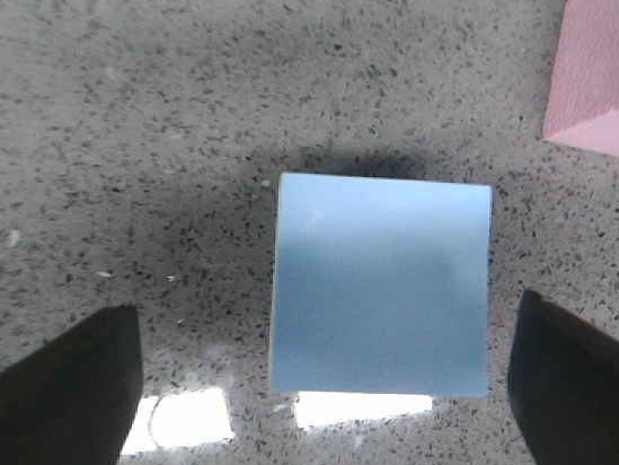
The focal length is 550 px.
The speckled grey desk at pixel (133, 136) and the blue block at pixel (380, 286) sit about 11.5 cm from each other.
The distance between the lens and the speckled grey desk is 21.0 cm.
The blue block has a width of 6.0 cm.
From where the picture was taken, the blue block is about 15.4 cm away.
